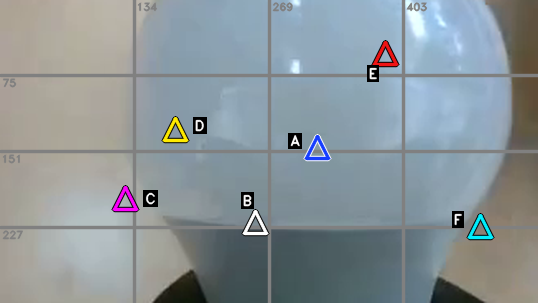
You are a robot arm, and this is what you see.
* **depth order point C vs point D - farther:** Point C
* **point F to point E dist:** 11 cm
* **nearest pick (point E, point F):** Point E
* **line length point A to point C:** 10 cm
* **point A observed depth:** 7 cm
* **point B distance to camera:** 7 cm
